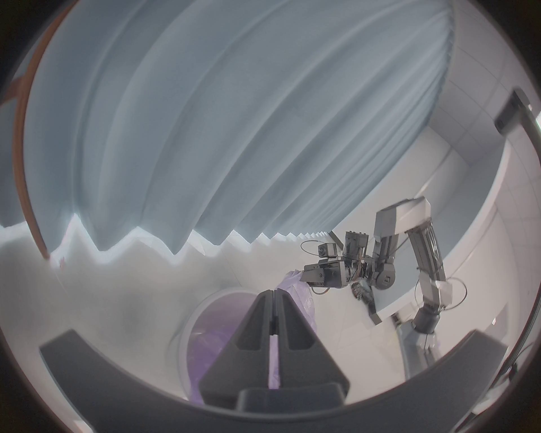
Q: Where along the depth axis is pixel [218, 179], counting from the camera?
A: About 11.0 in.
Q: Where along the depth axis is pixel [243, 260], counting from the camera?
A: About 25.5 in.
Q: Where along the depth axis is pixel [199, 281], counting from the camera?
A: About 16.8 in.
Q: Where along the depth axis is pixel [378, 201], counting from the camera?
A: About 74.8 in.
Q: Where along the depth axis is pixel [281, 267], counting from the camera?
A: About 31.8 in.
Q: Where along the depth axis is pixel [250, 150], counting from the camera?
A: About 14.9 in.
